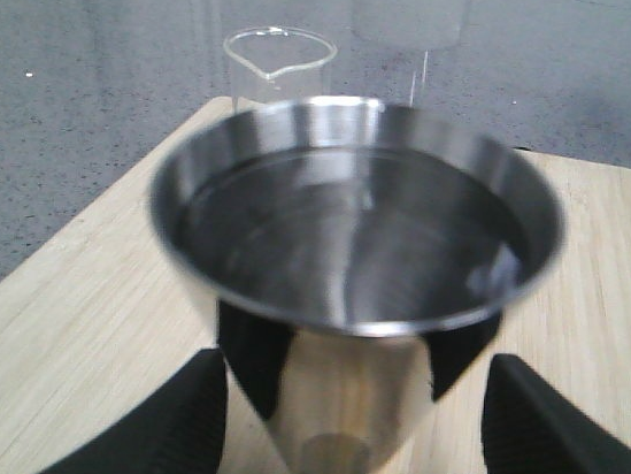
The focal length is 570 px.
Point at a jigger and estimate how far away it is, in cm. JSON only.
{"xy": [353, 239], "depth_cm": 8.8}
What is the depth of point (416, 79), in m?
0.449
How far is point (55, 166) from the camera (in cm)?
30.6
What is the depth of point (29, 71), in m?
0.399
